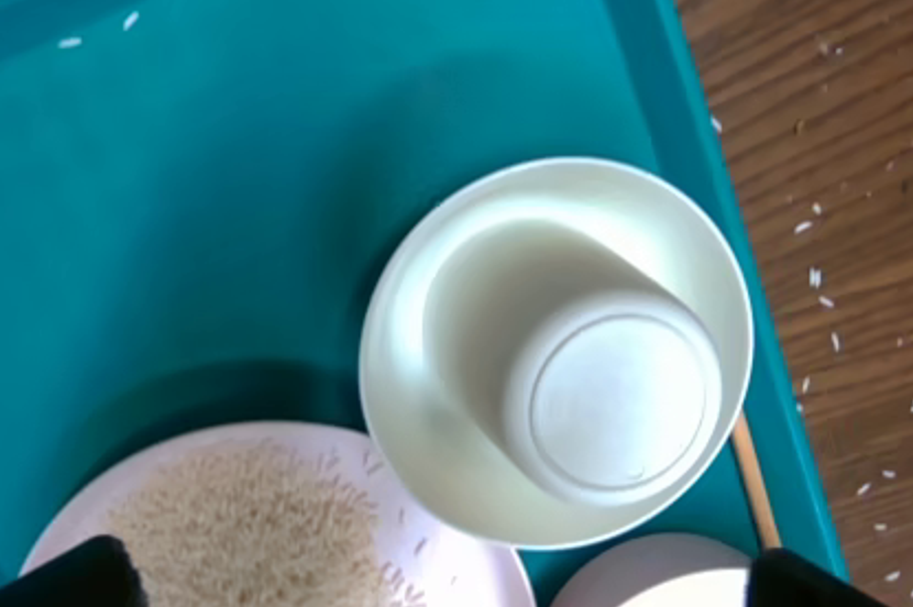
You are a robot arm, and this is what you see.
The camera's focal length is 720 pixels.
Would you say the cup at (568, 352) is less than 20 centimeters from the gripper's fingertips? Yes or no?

yes

